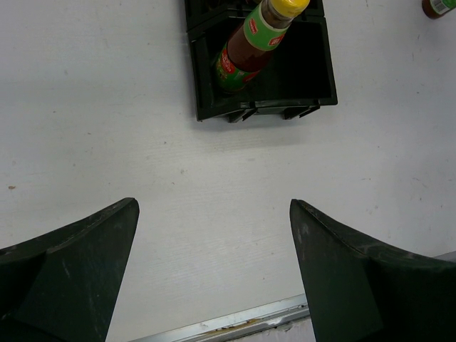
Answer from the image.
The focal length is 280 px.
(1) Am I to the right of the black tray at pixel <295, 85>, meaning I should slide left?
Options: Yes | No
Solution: No
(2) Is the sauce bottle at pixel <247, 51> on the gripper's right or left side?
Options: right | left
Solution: right
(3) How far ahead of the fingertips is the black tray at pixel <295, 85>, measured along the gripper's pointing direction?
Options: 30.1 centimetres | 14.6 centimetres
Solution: 30.1 centimetres
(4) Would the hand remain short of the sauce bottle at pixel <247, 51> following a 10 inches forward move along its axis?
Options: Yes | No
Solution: No
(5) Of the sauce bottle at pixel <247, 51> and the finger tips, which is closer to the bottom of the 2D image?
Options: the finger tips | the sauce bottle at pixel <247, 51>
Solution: the finger tips
